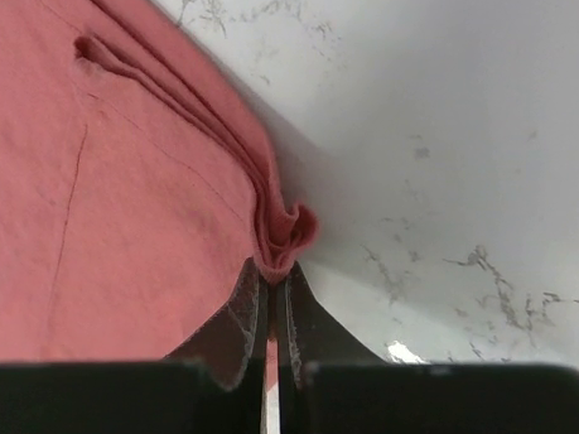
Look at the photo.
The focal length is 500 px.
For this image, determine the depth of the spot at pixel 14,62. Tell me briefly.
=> Looks like 203mm.
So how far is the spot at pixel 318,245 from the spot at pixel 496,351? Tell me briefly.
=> Just about 57mm.
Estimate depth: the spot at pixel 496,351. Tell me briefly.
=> Somewhere near 132mm.
